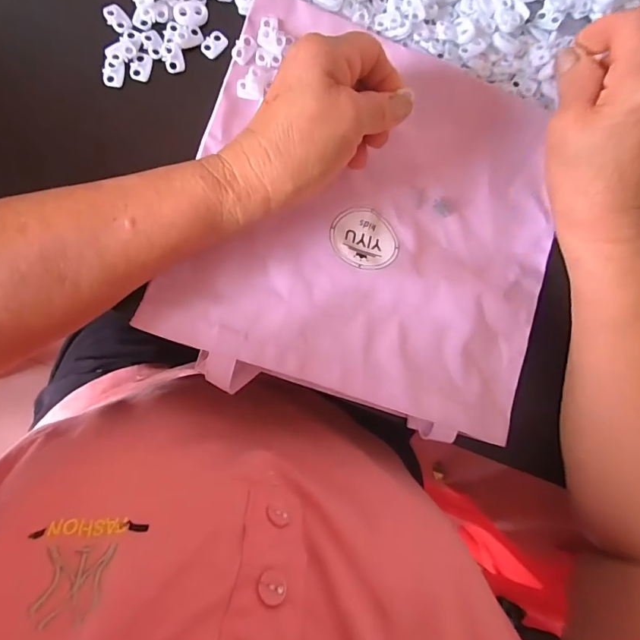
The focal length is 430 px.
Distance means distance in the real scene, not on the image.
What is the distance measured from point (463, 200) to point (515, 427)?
0.539 ft

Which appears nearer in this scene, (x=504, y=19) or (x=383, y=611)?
(x=383, y=611)

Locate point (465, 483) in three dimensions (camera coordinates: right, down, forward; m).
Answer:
(0.347, 0.391, 1.113)

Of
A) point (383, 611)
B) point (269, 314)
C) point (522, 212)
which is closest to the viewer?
point (383, 611)

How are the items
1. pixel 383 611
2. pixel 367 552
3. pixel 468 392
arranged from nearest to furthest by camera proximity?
1. pixel 383 611
2. pixel 367 552
3. pixel 468 392

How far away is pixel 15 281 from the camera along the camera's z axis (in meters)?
0.194

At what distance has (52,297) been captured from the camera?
0.205 m

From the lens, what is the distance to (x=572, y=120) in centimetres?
24.9

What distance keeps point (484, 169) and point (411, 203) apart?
0.067 metres

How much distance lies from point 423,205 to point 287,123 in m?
0.137

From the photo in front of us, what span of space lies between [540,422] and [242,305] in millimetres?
227

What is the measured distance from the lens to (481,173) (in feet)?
1.071

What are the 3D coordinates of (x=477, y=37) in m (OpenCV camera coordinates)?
(0.114, -0.207, 0.314)

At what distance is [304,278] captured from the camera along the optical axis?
27.7 centimetres

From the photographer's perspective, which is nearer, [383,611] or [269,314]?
[383,611]

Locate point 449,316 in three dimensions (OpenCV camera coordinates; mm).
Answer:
(86, -4, 301)

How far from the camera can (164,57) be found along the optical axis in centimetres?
26.9

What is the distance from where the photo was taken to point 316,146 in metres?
0.213

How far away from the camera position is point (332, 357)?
0.914 ft

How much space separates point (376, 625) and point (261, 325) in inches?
6.17

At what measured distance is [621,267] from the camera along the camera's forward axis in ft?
0.865

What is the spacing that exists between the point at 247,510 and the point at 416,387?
0.133m

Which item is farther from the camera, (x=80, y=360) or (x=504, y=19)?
(x=80, y=360)
